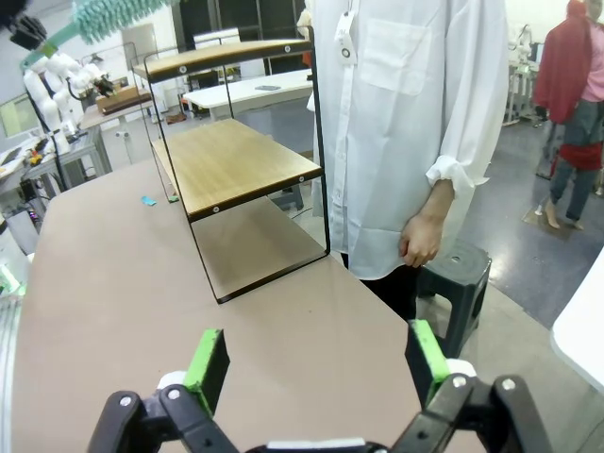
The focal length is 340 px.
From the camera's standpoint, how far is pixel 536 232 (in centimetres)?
169.1

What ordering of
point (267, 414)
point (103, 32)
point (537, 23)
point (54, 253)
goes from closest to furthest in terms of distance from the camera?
point (267, 414)
point (103, 32)
point (54, 253)
point (537, 23)

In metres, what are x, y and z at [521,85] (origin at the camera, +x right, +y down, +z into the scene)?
(2.623, -1.801, 3.205)

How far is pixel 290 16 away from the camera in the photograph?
640.1 cm

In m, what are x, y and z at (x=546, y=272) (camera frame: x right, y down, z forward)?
(1.254, 0.189, 1.426)

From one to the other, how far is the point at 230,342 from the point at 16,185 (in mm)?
2402

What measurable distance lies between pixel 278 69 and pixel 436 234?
6559 millimetres

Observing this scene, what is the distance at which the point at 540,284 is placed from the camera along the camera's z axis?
137.1 cm

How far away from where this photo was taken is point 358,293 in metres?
0.50

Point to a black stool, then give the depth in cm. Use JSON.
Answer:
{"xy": [453, 274], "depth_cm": 106.5}

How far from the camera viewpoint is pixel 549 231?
168.3cm

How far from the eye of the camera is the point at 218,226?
68.3cm

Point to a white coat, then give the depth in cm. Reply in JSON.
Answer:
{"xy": [406, 124], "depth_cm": 54.0}

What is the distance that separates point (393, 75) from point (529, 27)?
423.7 centimetres

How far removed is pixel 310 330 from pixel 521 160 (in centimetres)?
288.8

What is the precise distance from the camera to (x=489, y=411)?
0.08 m

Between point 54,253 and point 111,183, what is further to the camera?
point 111,183

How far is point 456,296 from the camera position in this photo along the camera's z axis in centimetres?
105.0
